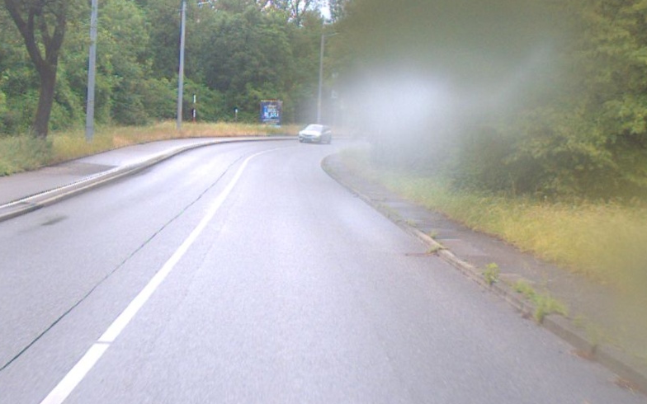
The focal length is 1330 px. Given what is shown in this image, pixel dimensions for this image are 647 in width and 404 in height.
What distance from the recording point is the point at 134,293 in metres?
14.1

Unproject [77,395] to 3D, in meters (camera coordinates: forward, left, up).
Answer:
(8.30, 1.53, -1.14)

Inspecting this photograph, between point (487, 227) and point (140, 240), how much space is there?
23.6 feet

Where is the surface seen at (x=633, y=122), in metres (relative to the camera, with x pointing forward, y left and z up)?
(23.57, -5.47, 1.35)

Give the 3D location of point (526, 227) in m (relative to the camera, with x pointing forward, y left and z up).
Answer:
(21.37, -3.24, -0.37)

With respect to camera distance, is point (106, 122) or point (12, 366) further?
point (106, 122)

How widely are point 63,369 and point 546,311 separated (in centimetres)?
525

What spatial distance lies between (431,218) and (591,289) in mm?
13135

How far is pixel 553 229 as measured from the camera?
18046 millimetres

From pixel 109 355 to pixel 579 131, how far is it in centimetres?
1541

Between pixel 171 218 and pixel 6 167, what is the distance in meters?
13.2

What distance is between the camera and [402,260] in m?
19.2

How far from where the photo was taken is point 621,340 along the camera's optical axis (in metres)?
10.8

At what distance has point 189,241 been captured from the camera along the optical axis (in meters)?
21.3

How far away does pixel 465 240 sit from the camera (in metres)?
22.3

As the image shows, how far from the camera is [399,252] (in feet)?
67.8

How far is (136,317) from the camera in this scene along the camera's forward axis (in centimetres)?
1220

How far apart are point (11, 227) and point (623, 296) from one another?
1238cm

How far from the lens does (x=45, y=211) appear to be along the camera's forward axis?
27.3 m
